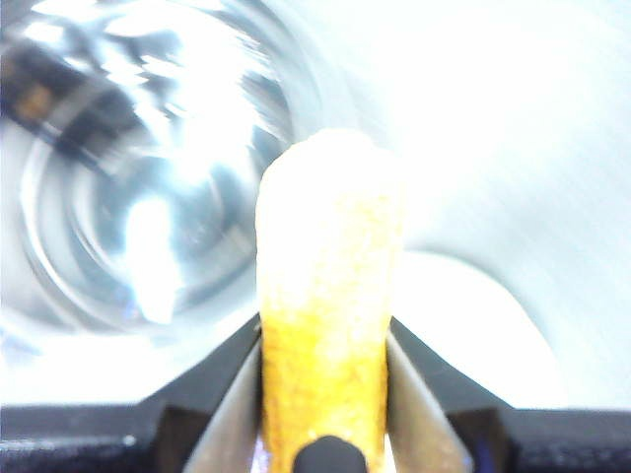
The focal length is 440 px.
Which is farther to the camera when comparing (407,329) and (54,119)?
(54,119)

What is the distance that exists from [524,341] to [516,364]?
20 mm

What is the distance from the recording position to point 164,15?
295mm

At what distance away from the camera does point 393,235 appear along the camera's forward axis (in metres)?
0.104

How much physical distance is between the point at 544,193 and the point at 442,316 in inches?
5.55

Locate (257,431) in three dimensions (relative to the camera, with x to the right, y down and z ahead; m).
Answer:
(-0.017, 0.050, 0.113)

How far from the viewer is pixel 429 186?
0.379 metres

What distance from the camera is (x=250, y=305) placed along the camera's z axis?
30.9cm

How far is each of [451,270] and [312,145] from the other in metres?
0.264

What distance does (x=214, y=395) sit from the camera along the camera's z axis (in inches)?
3.37

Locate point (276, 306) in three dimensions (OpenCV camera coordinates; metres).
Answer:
(-0.011, 0.017, 0.104)

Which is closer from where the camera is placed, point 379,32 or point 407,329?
point 407,329

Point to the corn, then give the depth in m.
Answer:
(326,325), 0.101 m

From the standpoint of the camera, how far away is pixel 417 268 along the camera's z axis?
1.135 ft

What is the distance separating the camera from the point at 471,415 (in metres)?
0.076

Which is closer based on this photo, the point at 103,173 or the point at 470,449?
the point at 470,449

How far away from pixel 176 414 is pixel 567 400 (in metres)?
0.378

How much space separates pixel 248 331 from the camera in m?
0.114
